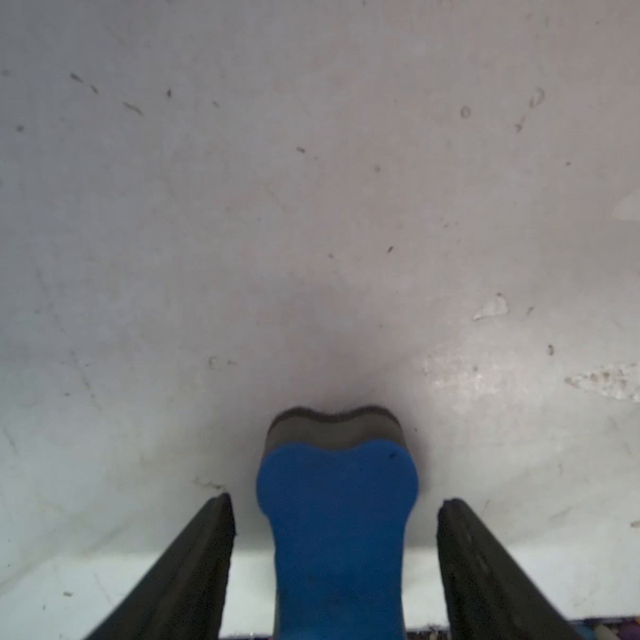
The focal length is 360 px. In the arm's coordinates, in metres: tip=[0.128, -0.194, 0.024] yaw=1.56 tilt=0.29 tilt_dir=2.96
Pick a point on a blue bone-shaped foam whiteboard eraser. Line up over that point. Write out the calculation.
Blue bone-shaped foam whiteboard eraser: at (337, 554)
Spot straight below the gripper: (341, 518)
Offset right in the picture ≈ -0.002 m
Offset up in the picture ≈ -0.001 m
Picture right, in the arm's axes = (cos(yaw), sin(yaw)) = (cos(1.56), sin(1.56)) = (0.011, 1.000)
Picture up, in the arm's axes = (-sin(yaw), cos(yaw)) = (-1.000, 0.011)
Move = offset right * picture right + offset up * picture up = -0.002 * (0.011, 1.000) + (-0.001) * (-1.000, 0.011) = (0.001, -0.002) m
Goal = tip + move = (0.128, -0.194) + (0.001, -0.002) = (0.129, -0.196) m
Distance to move = sqrt(0.001^2 + (-0.002)^2) = 0.002 m
Lined up before the move (within 0.02 m)? 0.002 < 0.02, so yes
